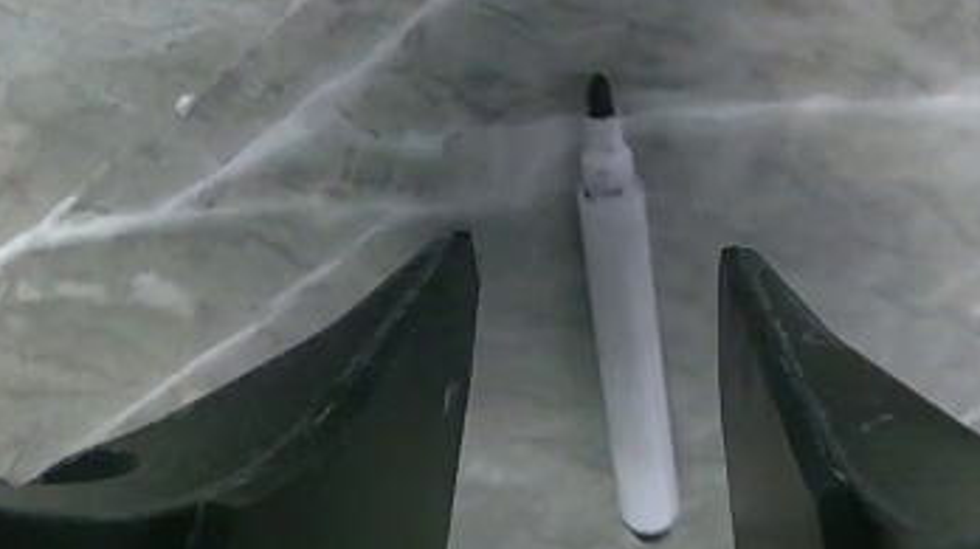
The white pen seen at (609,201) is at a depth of 15 cm.
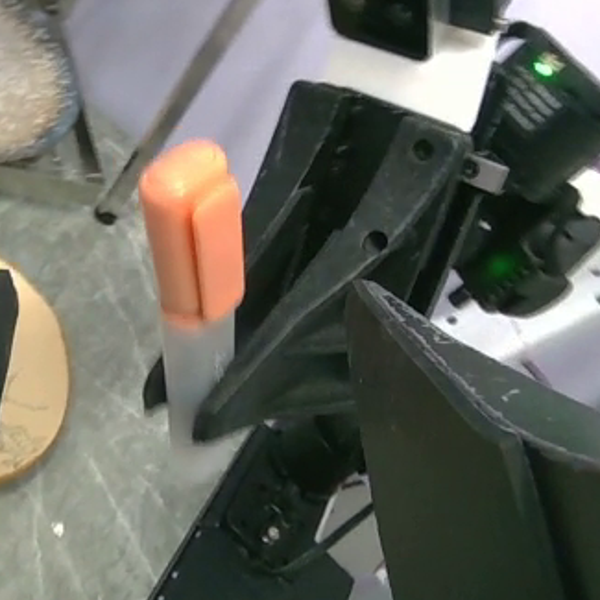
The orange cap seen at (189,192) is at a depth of 16 cm.
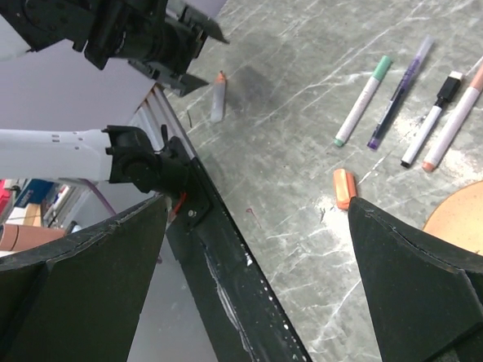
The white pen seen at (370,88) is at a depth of 39 cm.
